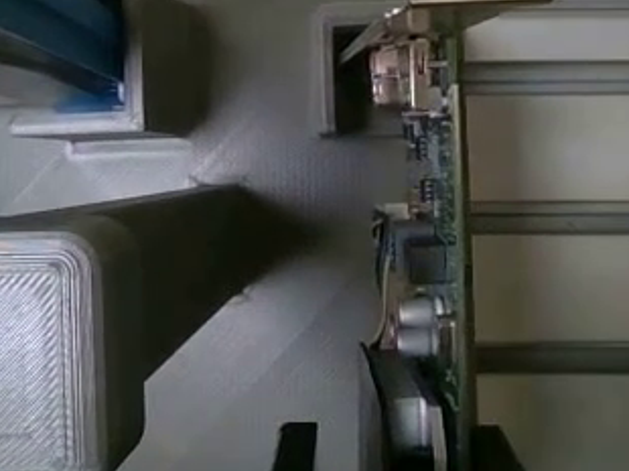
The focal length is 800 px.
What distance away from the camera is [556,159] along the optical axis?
22.3 centimetres

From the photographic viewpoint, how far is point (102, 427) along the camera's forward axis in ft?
0.288

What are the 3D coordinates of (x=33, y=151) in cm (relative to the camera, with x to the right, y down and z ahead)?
(-8.0, -2.4, 22.7)

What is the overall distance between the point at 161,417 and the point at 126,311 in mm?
144

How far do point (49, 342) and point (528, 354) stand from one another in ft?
0.557

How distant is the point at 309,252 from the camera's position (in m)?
0.224

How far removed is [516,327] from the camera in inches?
8.98

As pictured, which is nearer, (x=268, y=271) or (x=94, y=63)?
(x=94, y=63)

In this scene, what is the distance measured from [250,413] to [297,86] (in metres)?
0.092

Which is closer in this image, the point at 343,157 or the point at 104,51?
the point at 104,51

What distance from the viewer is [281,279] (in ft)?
0.738

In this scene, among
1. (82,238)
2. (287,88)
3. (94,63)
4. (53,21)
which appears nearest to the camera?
(82,238)

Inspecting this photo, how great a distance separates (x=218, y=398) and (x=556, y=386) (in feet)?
0.312

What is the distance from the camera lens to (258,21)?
0.219 m

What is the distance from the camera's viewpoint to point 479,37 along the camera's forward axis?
221 mm

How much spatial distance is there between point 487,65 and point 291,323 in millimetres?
91

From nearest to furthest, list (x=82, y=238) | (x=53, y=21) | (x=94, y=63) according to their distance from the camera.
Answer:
(x=82, y=238) < (x=53, y=21) < (x=94, y=63)

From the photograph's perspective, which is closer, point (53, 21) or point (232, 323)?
point (53, 21)

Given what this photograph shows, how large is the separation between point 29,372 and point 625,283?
182mm

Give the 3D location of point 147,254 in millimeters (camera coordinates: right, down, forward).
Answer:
(-23, 2, 110)

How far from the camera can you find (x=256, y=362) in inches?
8.95

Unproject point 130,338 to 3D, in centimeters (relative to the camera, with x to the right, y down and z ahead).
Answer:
(-2.1, 1.2, 9.5)

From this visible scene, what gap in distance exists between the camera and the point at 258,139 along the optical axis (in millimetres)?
222
